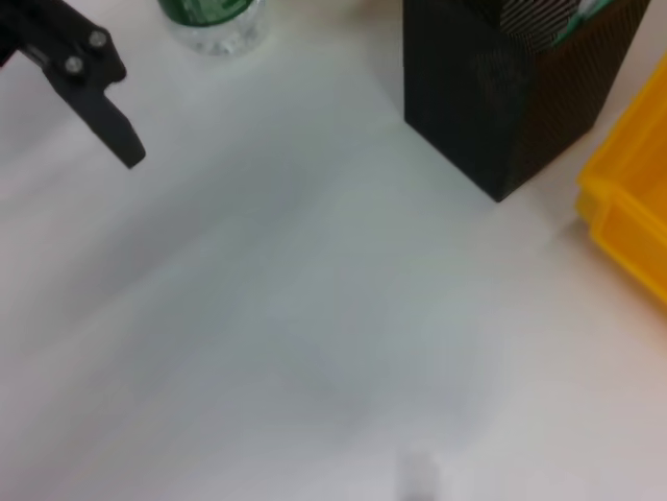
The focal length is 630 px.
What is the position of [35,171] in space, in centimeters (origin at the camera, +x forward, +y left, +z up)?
(35.6, 17.0, 4.5)

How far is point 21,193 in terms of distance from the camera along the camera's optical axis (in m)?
0.351

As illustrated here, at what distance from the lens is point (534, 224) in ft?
1.020

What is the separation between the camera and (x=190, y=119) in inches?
14.14

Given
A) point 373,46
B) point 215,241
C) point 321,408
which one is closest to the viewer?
point 321,408

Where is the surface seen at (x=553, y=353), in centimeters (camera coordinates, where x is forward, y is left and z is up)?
(28.5, -9.6, -4.6)

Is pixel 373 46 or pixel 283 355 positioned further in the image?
pixel 373 46

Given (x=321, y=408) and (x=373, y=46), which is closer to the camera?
(x=321, y=408)

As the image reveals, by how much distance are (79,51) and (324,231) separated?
0.152 m

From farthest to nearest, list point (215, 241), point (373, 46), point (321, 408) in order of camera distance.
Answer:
1. point (373, 46)
2. point (215, 241)
3. point (321, 408)

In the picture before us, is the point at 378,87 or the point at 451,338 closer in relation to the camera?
the point at 451,338

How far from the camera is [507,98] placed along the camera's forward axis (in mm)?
247

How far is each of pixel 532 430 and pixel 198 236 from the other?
186mm

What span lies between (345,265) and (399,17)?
0.522 ft

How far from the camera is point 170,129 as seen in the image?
35.8 cm

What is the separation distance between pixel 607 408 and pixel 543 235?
8.4cm

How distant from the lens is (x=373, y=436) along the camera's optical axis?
0.918 ft

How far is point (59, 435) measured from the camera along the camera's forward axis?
0.296m

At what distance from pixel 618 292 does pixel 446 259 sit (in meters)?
0.079

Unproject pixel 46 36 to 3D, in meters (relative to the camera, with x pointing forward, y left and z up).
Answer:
(0.196, 0.090, 0.066)

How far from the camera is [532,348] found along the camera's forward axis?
0.943 feet

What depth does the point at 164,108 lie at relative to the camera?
0.364 meters

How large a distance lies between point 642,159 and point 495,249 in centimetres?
7.8
